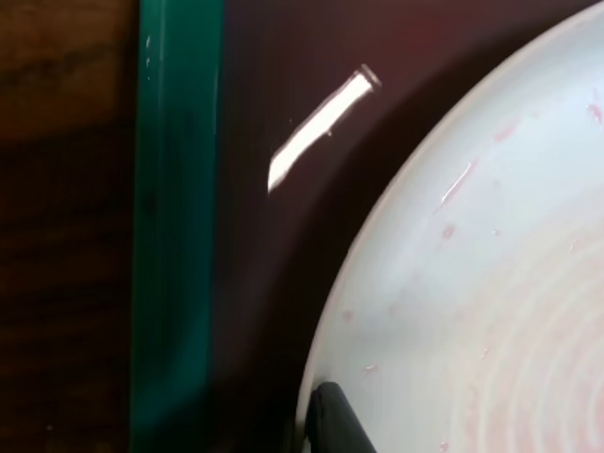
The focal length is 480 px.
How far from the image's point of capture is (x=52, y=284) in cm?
8.8

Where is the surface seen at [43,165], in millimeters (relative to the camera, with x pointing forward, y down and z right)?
(86, -11, -46)

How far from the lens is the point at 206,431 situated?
94 mm

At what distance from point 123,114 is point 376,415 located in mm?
78

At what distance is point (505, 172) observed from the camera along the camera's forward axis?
0.322 feet

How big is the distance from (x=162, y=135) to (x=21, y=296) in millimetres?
39

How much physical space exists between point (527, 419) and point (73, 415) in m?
0.097

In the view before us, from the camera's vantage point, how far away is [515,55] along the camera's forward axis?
0.093 metres

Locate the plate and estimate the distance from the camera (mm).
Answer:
(567, 265), 106 mm

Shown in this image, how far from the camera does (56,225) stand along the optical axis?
0.088 m

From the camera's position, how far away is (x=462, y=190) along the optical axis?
0.317ft

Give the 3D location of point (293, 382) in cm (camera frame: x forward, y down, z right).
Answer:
(9.7, 3.2, -0.2)

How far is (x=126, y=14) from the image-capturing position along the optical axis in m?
0.087

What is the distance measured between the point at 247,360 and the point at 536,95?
0.078m

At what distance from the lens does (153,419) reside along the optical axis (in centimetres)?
9.0
